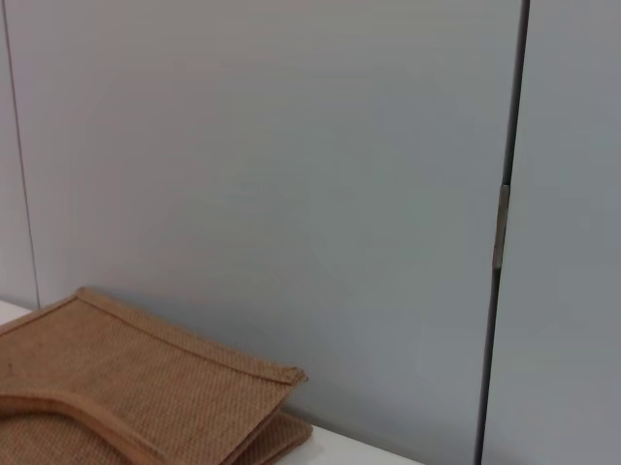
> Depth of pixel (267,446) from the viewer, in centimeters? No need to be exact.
Pixel (267,446) sits about 36 cm away.
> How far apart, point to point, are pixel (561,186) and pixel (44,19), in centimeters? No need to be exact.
About 39 cm, straight-line.
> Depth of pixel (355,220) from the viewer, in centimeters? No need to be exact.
37 cm.
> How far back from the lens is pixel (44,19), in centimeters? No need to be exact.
Approximately 45 cm.
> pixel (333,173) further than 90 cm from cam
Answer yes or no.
no
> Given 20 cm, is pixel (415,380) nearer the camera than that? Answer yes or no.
no
